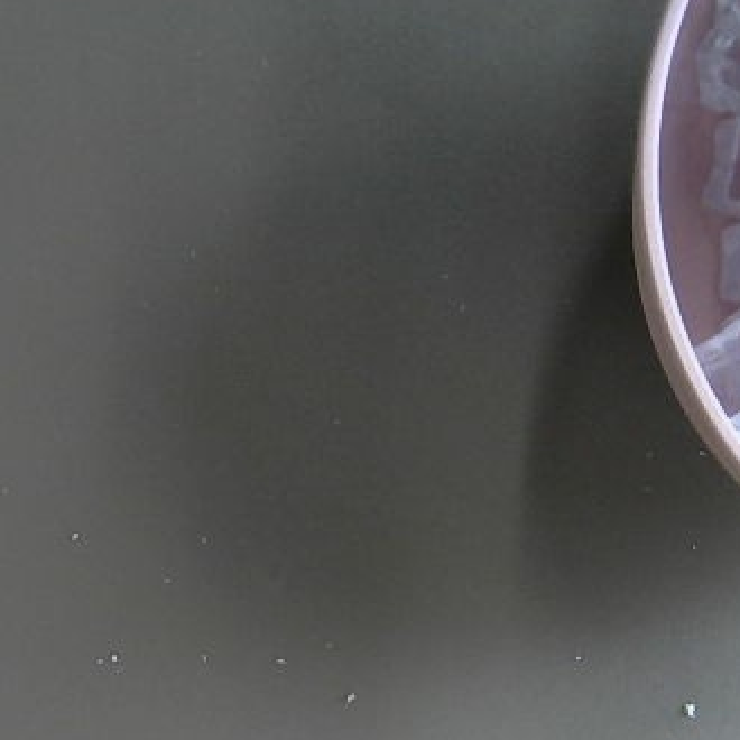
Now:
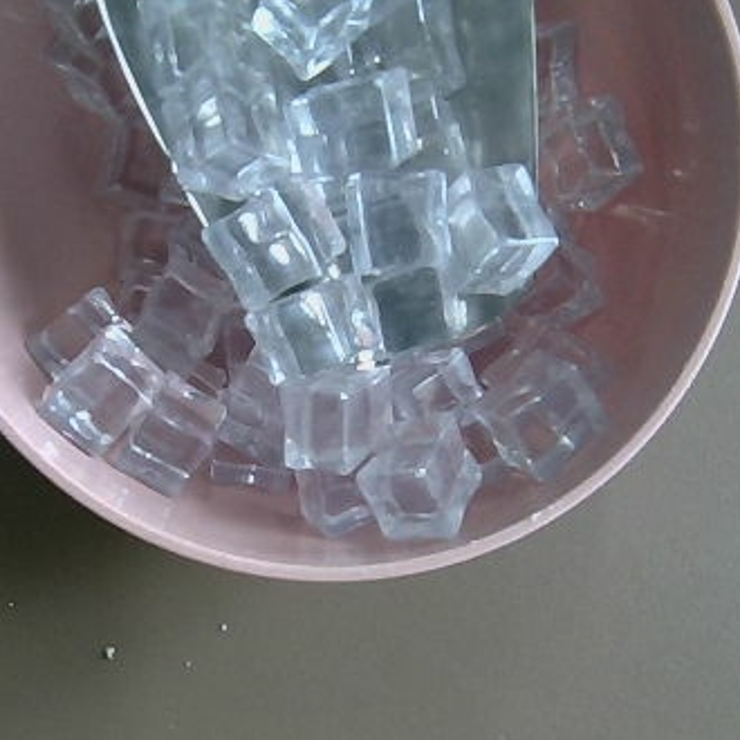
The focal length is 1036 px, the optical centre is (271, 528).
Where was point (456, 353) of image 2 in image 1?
out of view
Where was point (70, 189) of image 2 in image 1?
[685, 201]
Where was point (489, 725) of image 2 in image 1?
out of view
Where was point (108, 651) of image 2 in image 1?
[688, 708]
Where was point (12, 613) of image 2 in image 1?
[579, 666]
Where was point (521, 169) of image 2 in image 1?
out of view
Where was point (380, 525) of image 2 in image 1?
out of view
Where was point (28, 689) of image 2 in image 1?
out of view
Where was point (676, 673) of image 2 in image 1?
out of view
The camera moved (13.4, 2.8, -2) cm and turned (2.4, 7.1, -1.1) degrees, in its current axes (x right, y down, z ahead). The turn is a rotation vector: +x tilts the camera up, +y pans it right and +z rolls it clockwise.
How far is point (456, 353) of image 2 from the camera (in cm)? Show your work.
Same point in image 1: out of view, so can't triangulate
Estimated depth ~ 26.3 cm
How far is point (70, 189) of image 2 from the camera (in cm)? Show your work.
Same point in image 1: (685, 201)
Lens distortion: small
With the camera's turn undone = (685, 201) rotated by (-2.4, -7.1, 1.1) degrees = (544, 267)
Disparity in x = 544 - 70 = 474 px
Pixels from centre = 544 - 271 = 273 px
Depth = (focal length * move right - pixels from centre * move ahead) / disparity = (1036 * 13.4 - 273 * (-2)) / 474 = (13882.4 - (-546)) / 474 = 14428.4 / 474 = 30.4 cm
